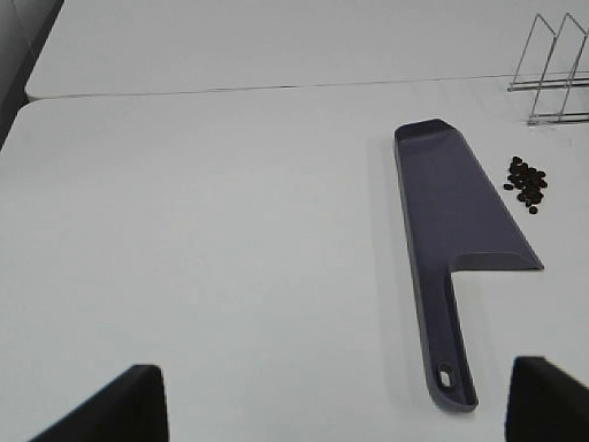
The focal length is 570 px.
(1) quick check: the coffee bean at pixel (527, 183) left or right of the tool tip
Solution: I'm going with right.
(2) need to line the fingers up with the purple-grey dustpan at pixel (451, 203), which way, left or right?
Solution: Right, as far as I can tell.
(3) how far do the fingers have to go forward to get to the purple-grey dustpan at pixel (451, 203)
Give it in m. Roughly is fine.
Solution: Still 0.33 m.
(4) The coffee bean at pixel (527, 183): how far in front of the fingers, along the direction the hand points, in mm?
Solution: Approx. 360 mm.
